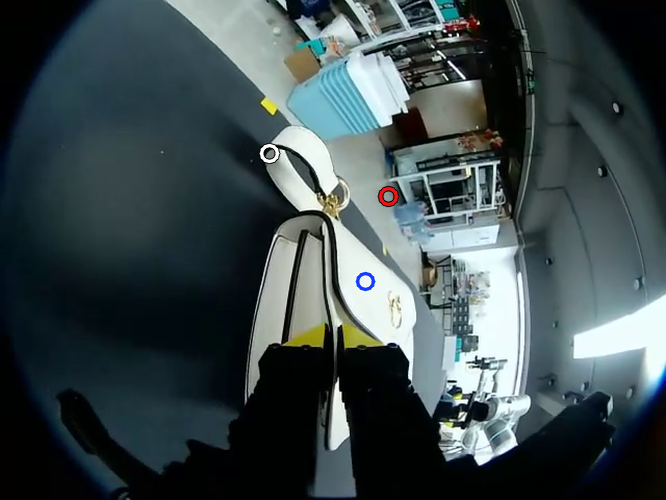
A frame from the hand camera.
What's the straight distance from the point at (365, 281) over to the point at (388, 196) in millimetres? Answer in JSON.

{"value_mm": 3476}

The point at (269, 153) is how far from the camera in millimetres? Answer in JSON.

{"value_mm": 152}

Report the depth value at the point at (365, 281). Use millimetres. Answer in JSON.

{"value_mm": 143}

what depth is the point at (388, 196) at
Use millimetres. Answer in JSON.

{"value_mm": 3397}

